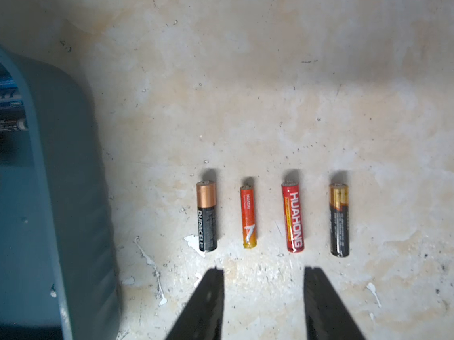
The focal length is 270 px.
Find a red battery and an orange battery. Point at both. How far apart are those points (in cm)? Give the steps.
Red battery: pixel (290, 187), depth ≈ 19.4 cm
Orange battery: pixel (248, 192), depth ≈ 19.9 cm
Gap in the image plane ≈ 3.1 cm
Depth gap = 19.9 - 19.4 = 0.5 cm
Distance = √(gap in the image plane² + depth gap²) = √(3.1² + 0.5²) = 3.1 cm
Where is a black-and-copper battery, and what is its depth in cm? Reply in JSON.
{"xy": [337, 189], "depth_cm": 19.3}
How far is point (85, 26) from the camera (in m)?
0.204
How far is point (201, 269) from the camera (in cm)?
21.3
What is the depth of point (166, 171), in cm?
20.9
